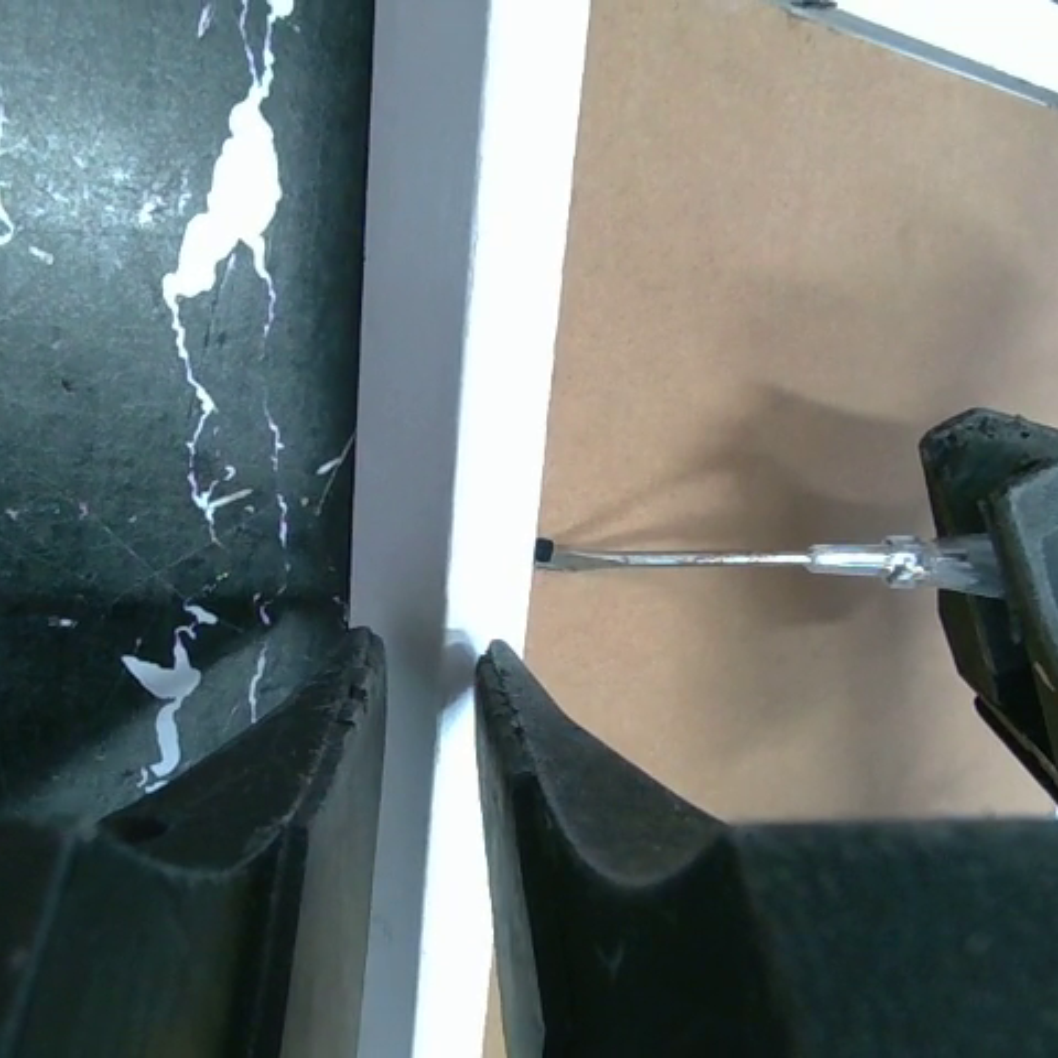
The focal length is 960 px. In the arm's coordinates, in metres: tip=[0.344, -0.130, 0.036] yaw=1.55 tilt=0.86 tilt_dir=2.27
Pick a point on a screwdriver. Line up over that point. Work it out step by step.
Screwdriver: pixel (948, 563)
Where the gripper would land: (426, 651)
Offset right in the image ≈ 0.095 m
Offset up in the image ≈ 0.002 m
Image right, in the arm's axes = (cos(yaw), sin(yaw)) = (cos(1.55), sin(1.55)) = (0.021, 1.000)
Image up, in the arm's axes = (-sin(yaw), cos(yaw)) = (-1.000, 0.021)
Move = offset right × image right + offset up × image up = 0.095 × (0.021, 1.000) + 0.002 × (-1.000, 0.021) = (0.000, 0.095) m
Target = tip + move = (0.344, -0.130) + (0.000, 0.095) = (0.344, -0.035) m
Length of the move = √(0.000² + 0.095²) = 0.095 m
Lined up to begin with (within 0.02 m)? 0.095 ≥ 0.02, so no
